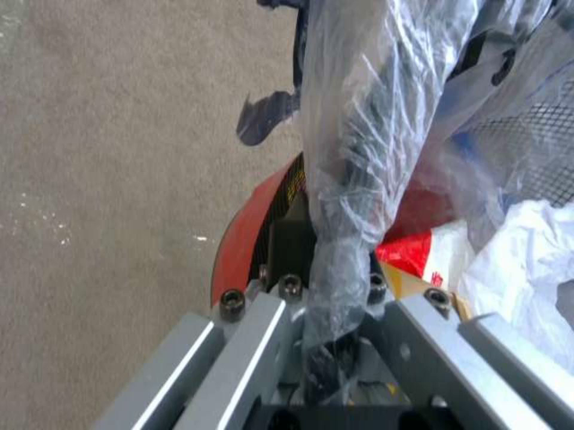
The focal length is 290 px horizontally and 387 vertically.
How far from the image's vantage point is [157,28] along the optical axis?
1.781 feet

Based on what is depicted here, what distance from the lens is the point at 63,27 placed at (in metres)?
0.435

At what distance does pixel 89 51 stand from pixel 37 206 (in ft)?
0.670

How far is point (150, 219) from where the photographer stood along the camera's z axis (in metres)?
0.448

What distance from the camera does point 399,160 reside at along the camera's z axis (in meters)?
0.087

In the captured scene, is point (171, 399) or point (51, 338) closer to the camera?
point (171, 399)

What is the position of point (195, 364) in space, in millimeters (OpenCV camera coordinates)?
(-23, 29, 74)

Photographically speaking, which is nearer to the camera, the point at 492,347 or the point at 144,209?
the point at 492,347

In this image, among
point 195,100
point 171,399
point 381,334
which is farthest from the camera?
point 195,100

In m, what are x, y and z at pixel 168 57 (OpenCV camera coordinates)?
(-0.223, -0.220, 0.543)

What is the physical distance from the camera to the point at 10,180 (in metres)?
0.353

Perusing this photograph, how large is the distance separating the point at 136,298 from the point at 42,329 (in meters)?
0.103

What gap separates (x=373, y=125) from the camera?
83 mm

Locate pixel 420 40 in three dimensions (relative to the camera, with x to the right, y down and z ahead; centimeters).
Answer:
(3.8, -3.7, 8.2)

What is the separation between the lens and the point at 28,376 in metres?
0.323

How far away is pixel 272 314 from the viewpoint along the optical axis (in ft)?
0.267

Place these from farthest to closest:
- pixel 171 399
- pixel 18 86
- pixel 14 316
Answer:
1. pixel 18 86
2. pixel 14 316
3. pixel 171 399

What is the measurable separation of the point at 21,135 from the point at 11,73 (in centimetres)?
6.7

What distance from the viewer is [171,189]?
0.482 meters

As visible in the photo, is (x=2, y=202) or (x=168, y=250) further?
(x=168, y=250)

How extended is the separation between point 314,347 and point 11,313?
0.405m

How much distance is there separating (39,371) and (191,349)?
15.00 inches

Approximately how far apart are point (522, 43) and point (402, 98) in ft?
0.241
